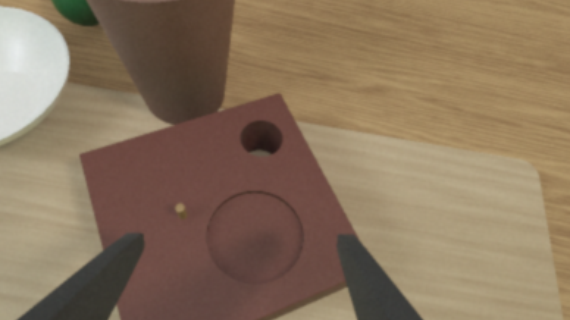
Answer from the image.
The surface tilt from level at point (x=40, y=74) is 33°.
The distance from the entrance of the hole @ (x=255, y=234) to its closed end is 3 mm.
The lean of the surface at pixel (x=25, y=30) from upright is 39°.
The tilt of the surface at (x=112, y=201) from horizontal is 0°.
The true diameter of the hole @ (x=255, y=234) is 47 mm.
